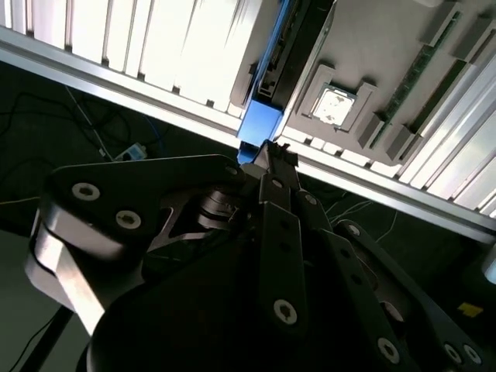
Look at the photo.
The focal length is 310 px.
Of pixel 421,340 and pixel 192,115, pixel 421,340 is higher.
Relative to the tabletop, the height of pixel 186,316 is 11.6 inches.
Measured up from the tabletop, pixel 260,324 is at 11.5 inches.
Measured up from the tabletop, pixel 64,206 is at 11.0 inches.
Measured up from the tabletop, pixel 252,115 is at 6.2 inches.
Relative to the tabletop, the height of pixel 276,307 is 11.4 inches.
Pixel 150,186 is 10.3 inches above the tabletop.
